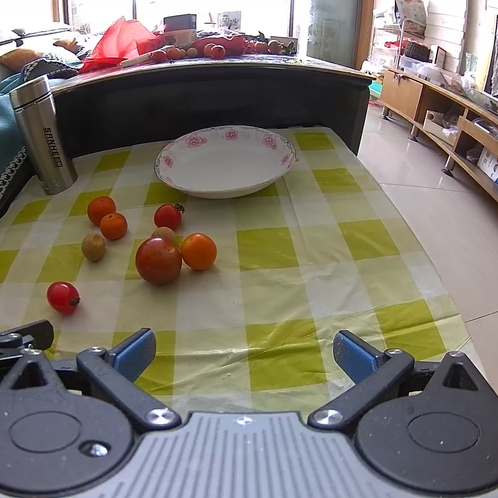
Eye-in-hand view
Q: Assuming grippers parked at each side edge of the image and the closer one picks things up, will the left gripper pick up the steel flask?
A: Yes.
Q: Would lifting the steel flask straight up in the picture leave it on the left side of the image?
A: Yes.
Q: If the red cherry tomato at pixel x=62, y=298 were shoved to the left across the picture, would it head toward the middle or the edge?
A: The edge.
Q: Would sliding the orange fruit at pixel x=198, y=251 a little rightward in the image bring it nearer to the red cherry tomato at pixel x=62, y=298?
A: No.
Q: If the large red tomato at pixel x=158, y=259 must leave the photo by the nearest side, which way does it travel, right or left?
A: Left.
